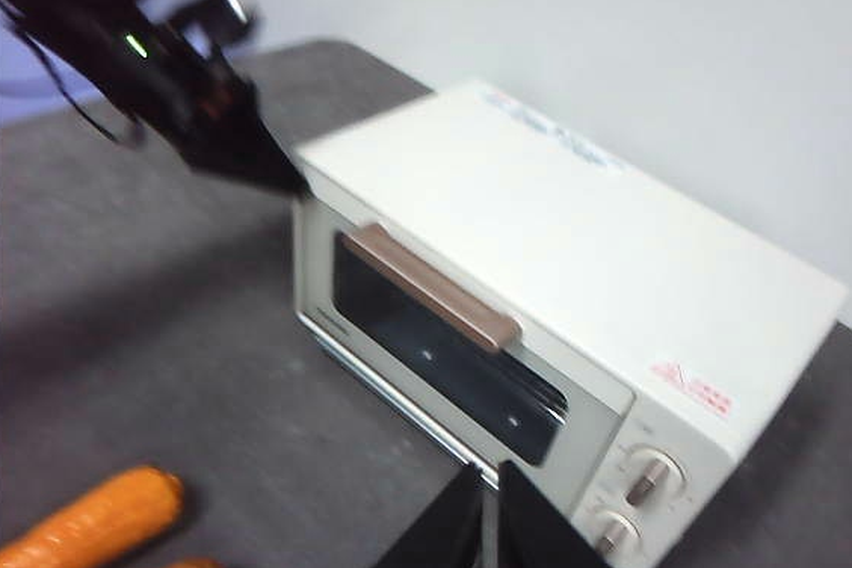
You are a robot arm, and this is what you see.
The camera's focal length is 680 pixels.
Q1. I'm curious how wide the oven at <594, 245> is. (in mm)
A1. 351 millimetres

